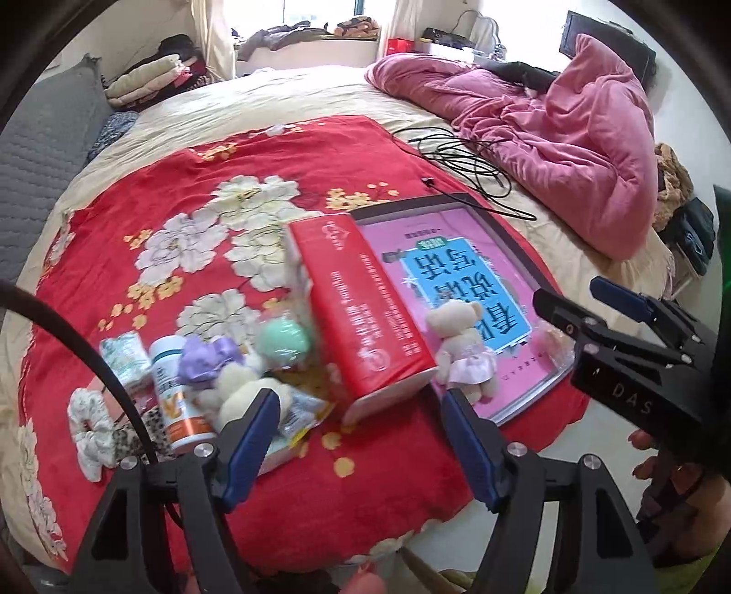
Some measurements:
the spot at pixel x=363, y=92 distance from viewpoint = 80.7 cm
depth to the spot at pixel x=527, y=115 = 47.1 cm
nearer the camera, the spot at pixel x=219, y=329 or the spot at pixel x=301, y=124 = the spot at pixel x=219, y=329
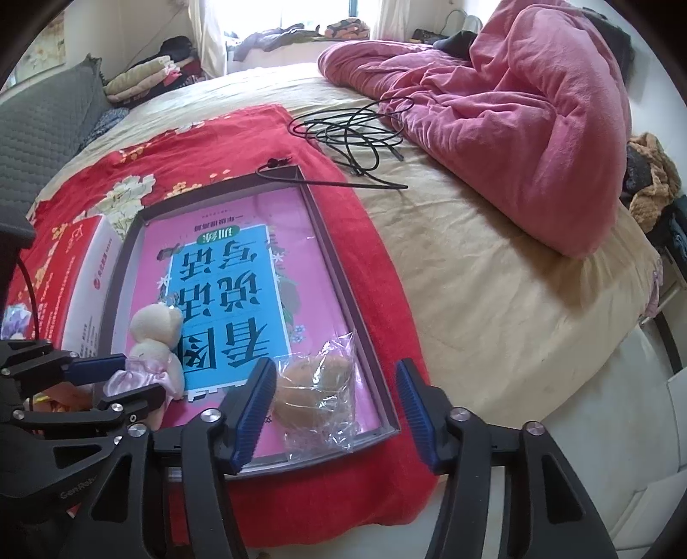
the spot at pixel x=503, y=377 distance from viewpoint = 19.0 cm
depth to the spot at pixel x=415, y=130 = 38.3 cm
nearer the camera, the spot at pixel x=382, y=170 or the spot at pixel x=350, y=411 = the spot at pixel x=350, y=411
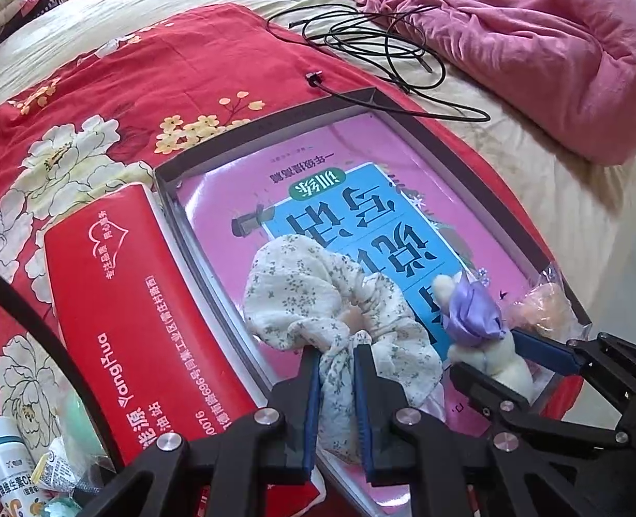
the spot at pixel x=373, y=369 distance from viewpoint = 10.0 cm
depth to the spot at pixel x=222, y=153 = 24.9 cm
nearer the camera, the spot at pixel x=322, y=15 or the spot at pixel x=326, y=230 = the spot at pixel x=326, y=230
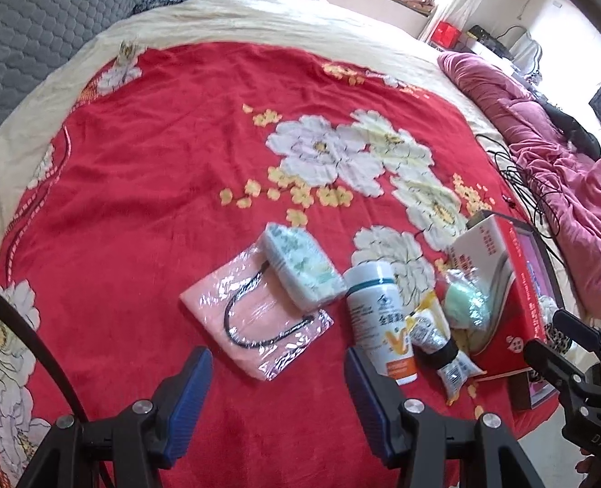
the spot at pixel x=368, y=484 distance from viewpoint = 17.2 cm
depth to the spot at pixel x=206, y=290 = 20.9 cm
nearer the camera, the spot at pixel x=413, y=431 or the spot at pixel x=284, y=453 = the spot at pixel x=413, y=431
